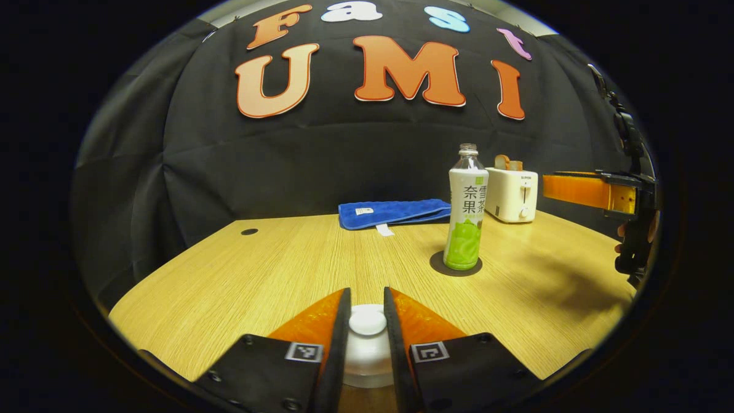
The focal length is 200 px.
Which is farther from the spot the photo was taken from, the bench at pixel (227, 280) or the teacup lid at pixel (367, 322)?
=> I'd go with the bench.
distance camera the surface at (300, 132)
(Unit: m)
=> It's about 0.545 metres away.
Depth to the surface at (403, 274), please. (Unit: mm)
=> 298 millimetres.
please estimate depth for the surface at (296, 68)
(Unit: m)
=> Roughly 0.457 metres from the viewpoint.
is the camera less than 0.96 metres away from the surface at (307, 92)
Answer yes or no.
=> yes
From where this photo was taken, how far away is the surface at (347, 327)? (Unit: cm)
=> Roughly 9.4 centimetres.
